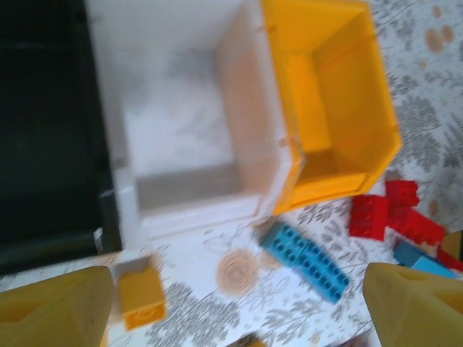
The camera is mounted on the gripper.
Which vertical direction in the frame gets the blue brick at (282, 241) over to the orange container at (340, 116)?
Up.

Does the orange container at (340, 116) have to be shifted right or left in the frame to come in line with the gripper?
Left.

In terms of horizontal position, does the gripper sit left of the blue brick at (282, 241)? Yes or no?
Yes.

